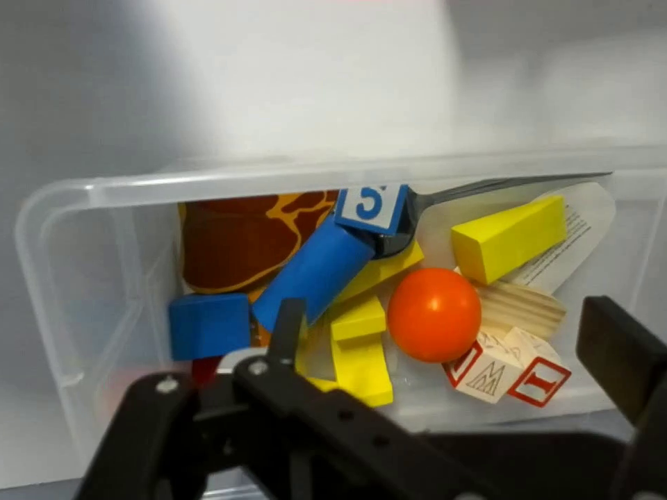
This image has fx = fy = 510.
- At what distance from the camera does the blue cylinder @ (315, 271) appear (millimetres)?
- 233 millimetres
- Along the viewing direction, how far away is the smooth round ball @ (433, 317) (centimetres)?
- 25.8 centimetres
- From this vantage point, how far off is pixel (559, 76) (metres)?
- 0.264 metres
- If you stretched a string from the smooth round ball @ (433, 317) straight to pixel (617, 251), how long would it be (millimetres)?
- 147 millimetres
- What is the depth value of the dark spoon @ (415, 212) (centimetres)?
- 25.6 centimetres
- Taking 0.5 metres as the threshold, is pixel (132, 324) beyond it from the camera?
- no
